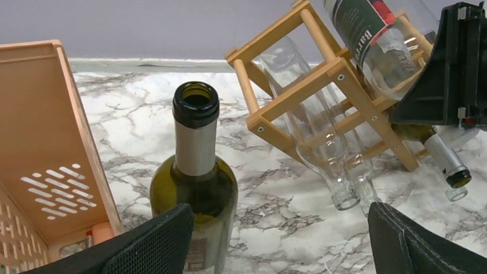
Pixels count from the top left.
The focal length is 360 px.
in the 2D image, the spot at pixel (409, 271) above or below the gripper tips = Below.
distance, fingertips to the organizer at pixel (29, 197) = 32.1 centimetres.
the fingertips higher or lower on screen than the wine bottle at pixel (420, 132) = Lower.
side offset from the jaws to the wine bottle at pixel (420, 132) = Right by 17.1 centimetres.
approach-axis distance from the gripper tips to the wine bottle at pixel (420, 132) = 25.0 centimetres.
